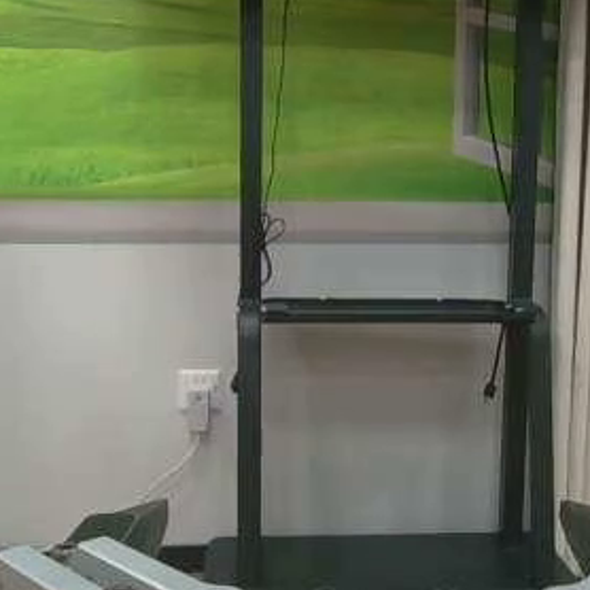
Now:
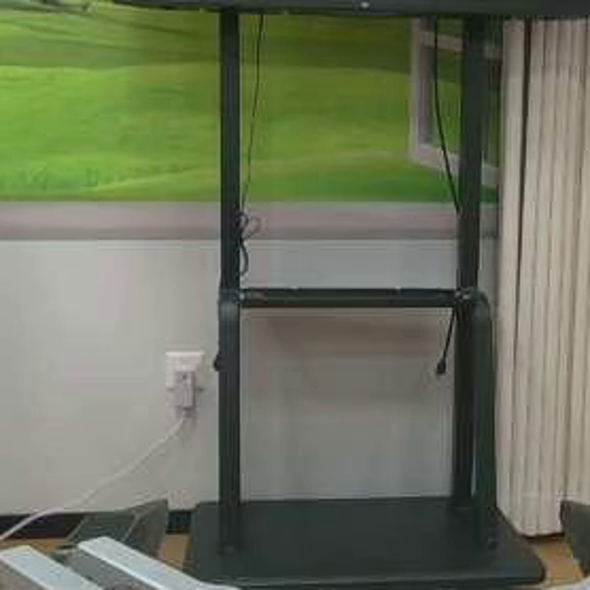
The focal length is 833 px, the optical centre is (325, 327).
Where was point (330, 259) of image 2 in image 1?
[362, 266]
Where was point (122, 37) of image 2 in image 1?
[129, 14]
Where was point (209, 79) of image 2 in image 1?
[227, 62]
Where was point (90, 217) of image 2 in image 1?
[93, 218]
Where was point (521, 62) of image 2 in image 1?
[582, 42]
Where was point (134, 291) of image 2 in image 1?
[143, 301]
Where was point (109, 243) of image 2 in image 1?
[114, 246]
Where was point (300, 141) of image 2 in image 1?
[330, 132]
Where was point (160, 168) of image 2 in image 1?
[172, 163]
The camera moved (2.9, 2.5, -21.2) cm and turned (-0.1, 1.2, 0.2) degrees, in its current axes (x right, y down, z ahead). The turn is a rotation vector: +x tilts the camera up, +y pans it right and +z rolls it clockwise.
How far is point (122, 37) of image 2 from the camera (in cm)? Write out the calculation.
In image 1: (129, 14)
Lens distortion: small
Corrected for the turn = (129, 14) rotated by (0.1, -1.2, -0.2) degrees = (109, 11)
Shift in y = 11 - 37 = -26 px
Pixels from centre = 11 - 327 = -316 px
Depth = (focal length * move down - pixels from centre * move ahead) / shift = (833 * 2.5 - (-316) * (-21.2)) / (-26) = (2082.5 - 6699.2) / (-26) = -4616.7 / (-26) = 177.6 cm
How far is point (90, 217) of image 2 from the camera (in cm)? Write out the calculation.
In image 1: (93, 218)
Lens distortion: small
Corrected for the turn = (93, 218) rotated by (0.1, -1.2, -0.2) degrees = (74, 217)
Shift in x = 74 - 90 = -16 px
Pixels from centre = 74 - 325 = -251 px
Depth = (focal length * move right - pixels from centre * move ahead) / shift = (833 * 2.9 - (-251) * (-21.2)) / (-16) = (2415.7 - 5321.2) / (-16) = -2905.5 / (-16) = 181.6 cm
